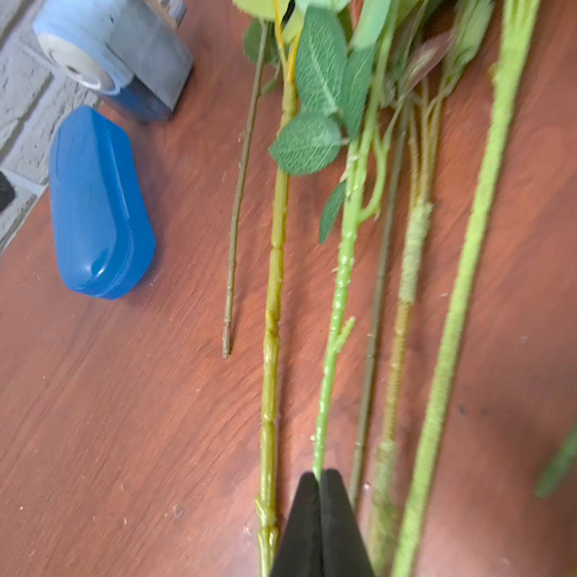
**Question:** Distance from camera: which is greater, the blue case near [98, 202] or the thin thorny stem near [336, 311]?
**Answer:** The blue case.

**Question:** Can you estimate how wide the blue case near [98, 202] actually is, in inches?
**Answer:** 2.4 in.

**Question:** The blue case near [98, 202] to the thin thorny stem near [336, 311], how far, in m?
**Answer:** 0.183 m.

